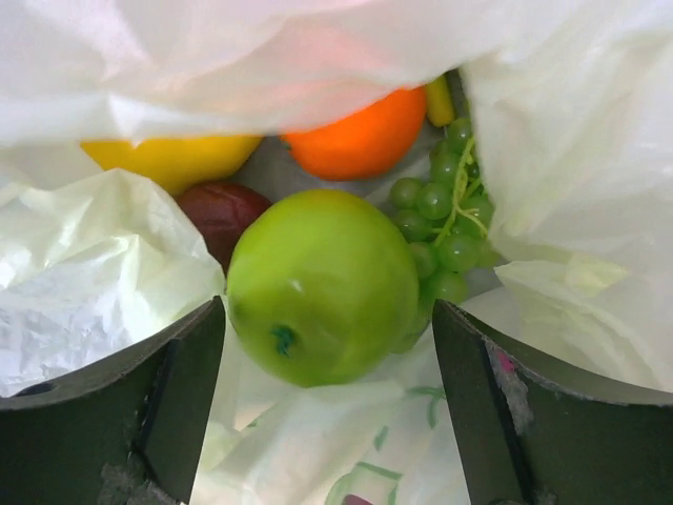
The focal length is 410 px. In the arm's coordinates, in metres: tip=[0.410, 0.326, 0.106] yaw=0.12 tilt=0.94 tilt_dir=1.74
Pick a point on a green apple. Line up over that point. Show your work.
Green apple: pixel (321, 285)
Spot straight below the gripper: (329, 311)
Error right in the picture ≈ -0.002 m
Error up in the picture ≈ 0.009 m
Picture right, in the arm's axes = (cos(yaw), sin(yaw)) = (cos(0.12), sin(0.12)) = (0.993, 0.120)
Picture up, in the arm's axes = (-sin(yaw), cos(yaw)) = (-0.120, 0.993)
Move = error right × picture right + error up × picture up = -0.002 × (0.993, 0.120) + 0.009 × (-0.120, 0.993) = (-0.003, 0.009) m
New position = tip + move = (0.410, 0.326) + (-0.003, 0.009) = (0.407, 0.335) m
Length of the move = √((-0.003)² + 0.009²) = 0.009 m
Lined up already (within 0.02 m)? 0.009 < 0.02, so yes
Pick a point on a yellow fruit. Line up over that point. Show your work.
Yellow fruit: pixel (174, 158)
Spot straight below the gripper: (329, 311)
Error right in the picture ≈ -0.071 m
Error up in the picture ≈ 0.066 m
Picture right, in the arm's axes = (cos(yaw), sin(yaw)) = (cos(0.12), sin(0.12)) = (0.993, 0.120)
Picture up, in the arm's axes = (-sin(yaw), cos(yaw)) = (-0.120, 0.993)
Move = error right × picture right + error up × picture up = -0.071 × (0.993, 0.120) + 0.066 × (-0.120, 0.993) = (-0.078, 0.057) m
New position = tip + move = (0.410, 0.326) + (-0.078, 0.057) = (0.332, 0.383) m
Length of the move = √((-0.078)² + 0.057²) = 0.097 m
Lined up already (within 0.02 m)? 0.097 ≥ 0.02, so no
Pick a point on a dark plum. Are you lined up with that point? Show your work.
Dark plum: pixel (216, 216)
Spot straight below the gripper: (329, 311)
Error right in the picture ≈ -0.055 m
Error up in the picture ≈ 0.041 m
Picture right, in the arm's axes = (cos(yaw), sin(yaw)) = (cos(0.12), sin(0.12)) = (0.993, 0.120)
Picture up, in the arm's axes = (-sin(yaw), cos(yaw)) = (-0.120, 0.993)
Move = error right × picture right + error up × picture up = -0.055 × (0.993, 0.120) + 0.041 × (-0.120, 0.993) = (-0.060, 0.034) m
New position = tip + move = (0.410, 0.326) + (-0.060, 0.034) = (0.350, 0.360) m
Length of the move = √((-0.060)² + 0.034²) = 0.069 m
Lined up (within 0.02 m)? 0.069 ≥ 0.02, so no
